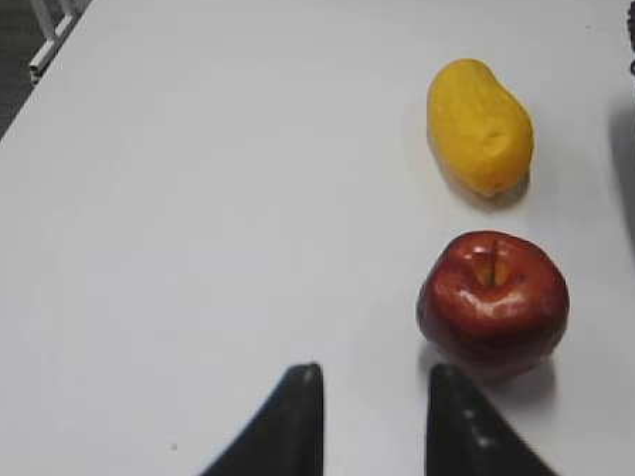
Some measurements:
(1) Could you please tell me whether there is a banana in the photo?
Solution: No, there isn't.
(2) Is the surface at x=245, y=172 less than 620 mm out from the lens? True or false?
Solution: true
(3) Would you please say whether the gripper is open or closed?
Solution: The gripper appears to be open, with a gap between its fingers.
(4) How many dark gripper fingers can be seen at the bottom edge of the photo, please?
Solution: Two dark gripper fingers can be seen at the bottom edge.
